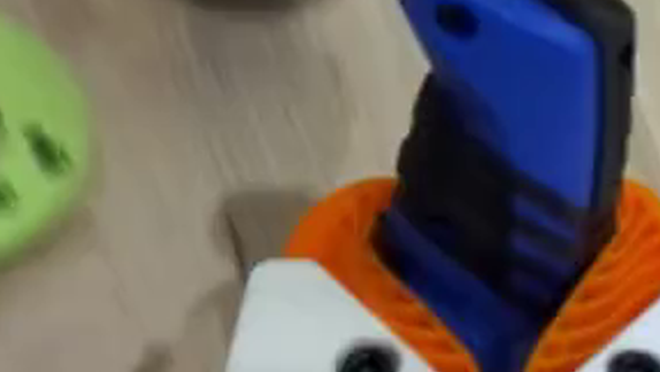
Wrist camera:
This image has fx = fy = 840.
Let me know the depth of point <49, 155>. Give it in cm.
29.1cm
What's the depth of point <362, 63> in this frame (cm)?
36.2cm
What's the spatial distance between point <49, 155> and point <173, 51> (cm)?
6.4cm
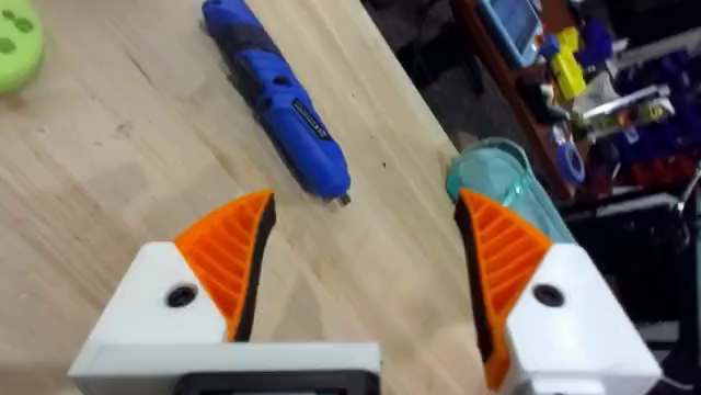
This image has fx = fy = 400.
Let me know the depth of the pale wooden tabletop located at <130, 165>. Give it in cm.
15.9cm
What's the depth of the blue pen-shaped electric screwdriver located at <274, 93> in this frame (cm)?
18.9cm
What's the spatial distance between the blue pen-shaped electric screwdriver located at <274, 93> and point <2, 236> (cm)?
11.5cm
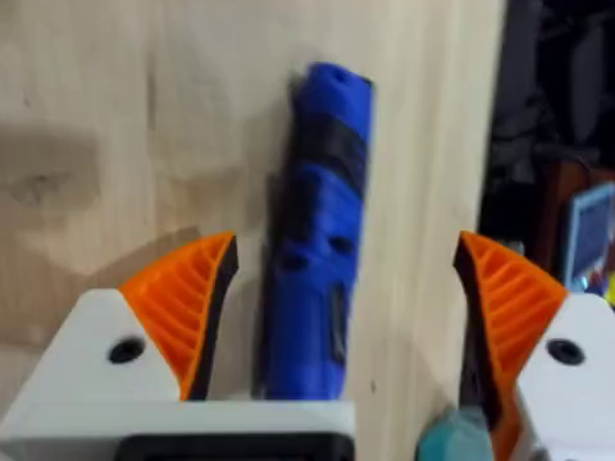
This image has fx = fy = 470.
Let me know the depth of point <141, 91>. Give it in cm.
16.7cm
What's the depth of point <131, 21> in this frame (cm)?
15.9cm
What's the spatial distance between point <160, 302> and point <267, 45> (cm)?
11.7cm
